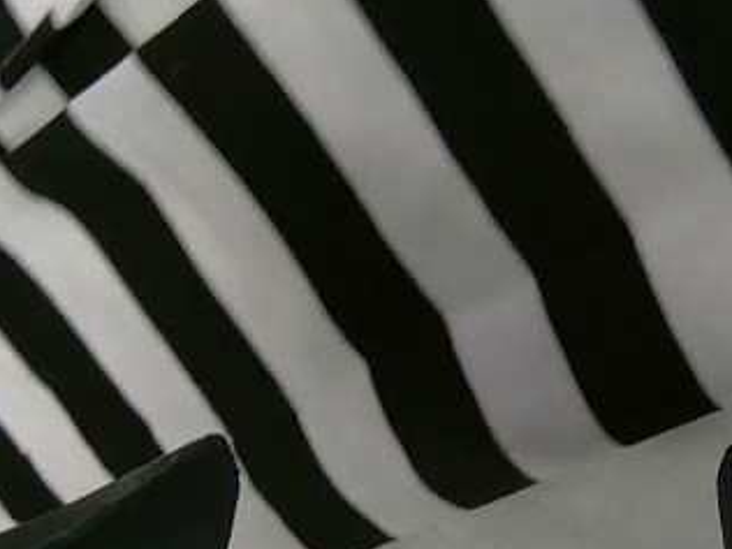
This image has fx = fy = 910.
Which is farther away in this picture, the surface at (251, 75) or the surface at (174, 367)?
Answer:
the surface at (174, 367)
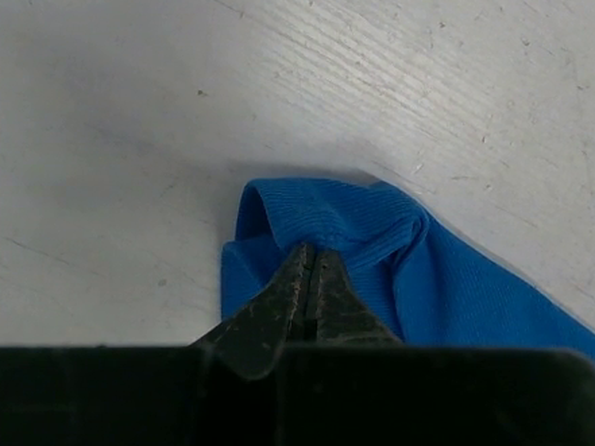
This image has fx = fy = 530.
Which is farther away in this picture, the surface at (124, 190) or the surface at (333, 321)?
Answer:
the surface at (124, 190)
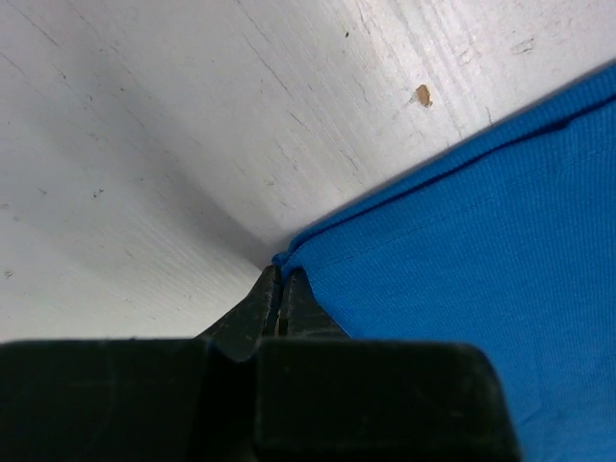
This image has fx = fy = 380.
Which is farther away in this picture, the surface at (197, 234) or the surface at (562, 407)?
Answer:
the surface at (562, 407)
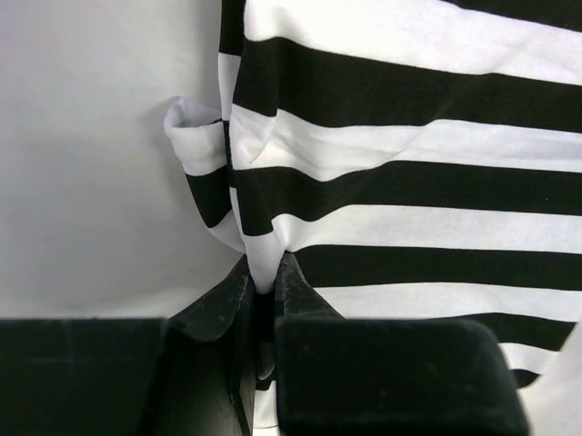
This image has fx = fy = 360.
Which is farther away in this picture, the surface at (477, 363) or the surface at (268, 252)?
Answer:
the surface at (268, 252)
